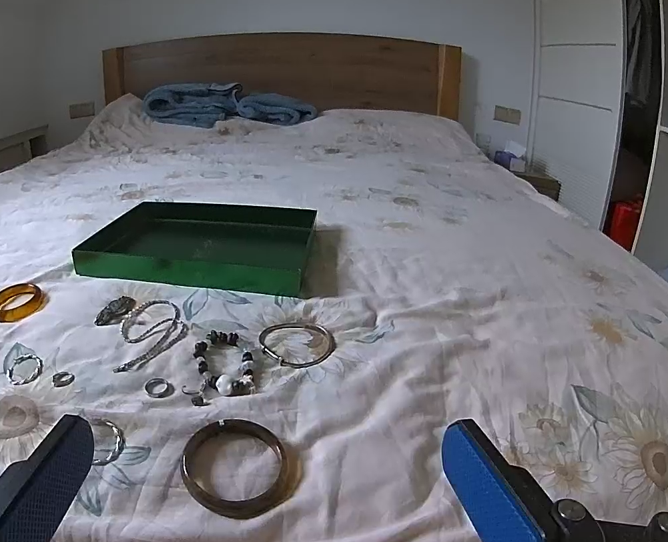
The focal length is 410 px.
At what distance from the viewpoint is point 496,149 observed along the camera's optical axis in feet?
7.018

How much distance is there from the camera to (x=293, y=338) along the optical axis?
39.3 centimetres

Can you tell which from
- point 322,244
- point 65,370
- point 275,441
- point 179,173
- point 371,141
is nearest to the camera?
point 275,441

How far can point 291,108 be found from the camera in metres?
1.675

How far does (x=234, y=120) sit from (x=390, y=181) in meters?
0.961

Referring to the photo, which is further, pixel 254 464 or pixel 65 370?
pixel 65 370

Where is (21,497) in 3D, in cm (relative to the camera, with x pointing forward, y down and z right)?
(5.3, 4.3, -5.8)

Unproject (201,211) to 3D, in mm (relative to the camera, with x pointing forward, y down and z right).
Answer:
(647, -101, -216)

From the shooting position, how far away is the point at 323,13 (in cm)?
180.1

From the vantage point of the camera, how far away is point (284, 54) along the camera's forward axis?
1.836 meters

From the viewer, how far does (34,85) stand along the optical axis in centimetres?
170.9

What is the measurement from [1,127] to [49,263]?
5.814ft

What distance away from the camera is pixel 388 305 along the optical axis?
1.484ft

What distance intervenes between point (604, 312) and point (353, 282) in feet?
1.152

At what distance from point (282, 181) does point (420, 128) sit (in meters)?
0.960

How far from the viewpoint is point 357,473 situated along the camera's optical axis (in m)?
0.259

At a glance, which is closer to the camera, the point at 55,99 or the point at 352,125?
the point at 352,125

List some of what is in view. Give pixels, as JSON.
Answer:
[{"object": "silver chain", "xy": [148, 328]}, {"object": "beaded bracelet", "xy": [226, 365]}, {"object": "dark bangle", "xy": [239, 467]}, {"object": "amber bangle", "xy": [17, 303]}, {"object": "silver bangle", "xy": [296, 345]}, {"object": "twisted silver ring", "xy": [24, 368]}]
